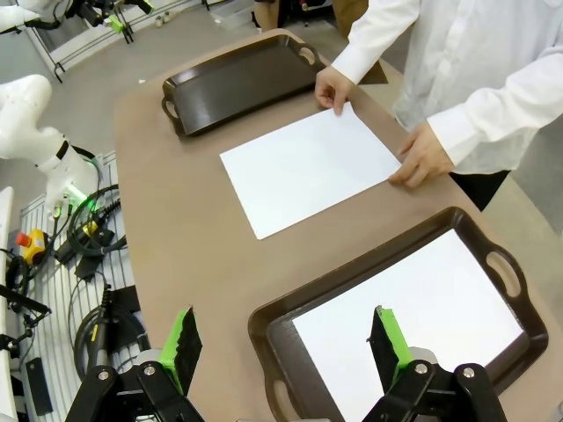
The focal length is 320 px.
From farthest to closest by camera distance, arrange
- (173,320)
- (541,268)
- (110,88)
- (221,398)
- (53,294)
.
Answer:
(110,88) → (541,268) → (53,294) → (173,320) → (221,398)

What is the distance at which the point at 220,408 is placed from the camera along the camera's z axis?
1.294 ft

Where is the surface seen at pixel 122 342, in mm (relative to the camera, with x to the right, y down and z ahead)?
(-349, 271, 597)

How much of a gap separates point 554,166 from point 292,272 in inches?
80.46

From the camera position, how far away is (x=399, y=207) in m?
0.515

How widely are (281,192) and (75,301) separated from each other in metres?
0.599

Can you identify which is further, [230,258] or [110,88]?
[110,88]

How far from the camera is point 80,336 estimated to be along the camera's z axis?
0.610 meters

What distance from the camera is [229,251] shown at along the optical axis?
523mm

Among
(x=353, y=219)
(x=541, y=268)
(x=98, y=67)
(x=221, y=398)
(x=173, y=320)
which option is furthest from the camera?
(x=98, y=67)

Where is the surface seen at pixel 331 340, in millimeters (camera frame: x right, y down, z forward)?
(68, 171, 420)

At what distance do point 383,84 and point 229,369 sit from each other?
2.114 metres

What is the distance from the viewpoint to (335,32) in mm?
2391

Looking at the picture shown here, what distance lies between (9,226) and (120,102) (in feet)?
1.904

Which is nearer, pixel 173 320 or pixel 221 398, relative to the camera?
pixel 221 398

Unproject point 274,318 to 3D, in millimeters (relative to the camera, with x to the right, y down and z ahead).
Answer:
(-12, 145, 445)

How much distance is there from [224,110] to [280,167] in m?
0.234

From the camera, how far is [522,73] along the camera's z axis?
361 millimetres

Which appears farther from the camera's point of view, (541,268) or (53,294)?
(541,268)

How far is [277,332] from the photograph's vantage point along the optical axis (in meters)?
0.437

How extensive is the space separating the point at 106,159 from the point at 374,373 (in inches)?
37.31

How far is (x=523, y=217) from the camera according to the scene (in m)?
1.358

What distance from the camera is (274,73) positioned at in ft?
2.493
